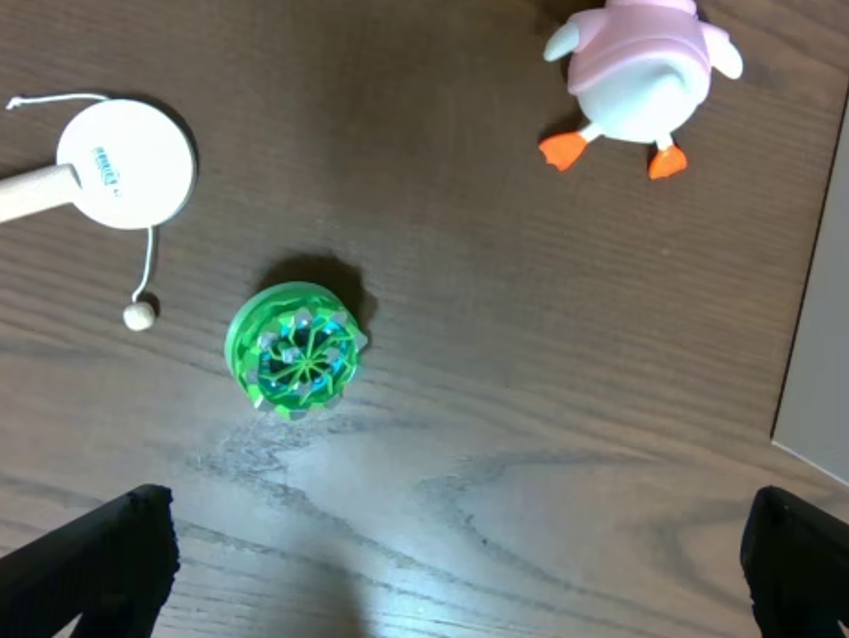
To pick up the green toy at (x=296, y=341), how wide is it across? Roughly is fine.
2 in.
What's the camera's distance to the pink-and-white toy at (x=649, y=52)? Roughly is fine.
8 in.
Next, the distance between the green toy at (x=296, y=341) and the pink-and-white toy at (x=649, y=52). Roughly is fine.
7 in.
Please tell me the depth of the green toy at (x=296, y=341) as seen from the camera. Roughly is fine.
9 in.
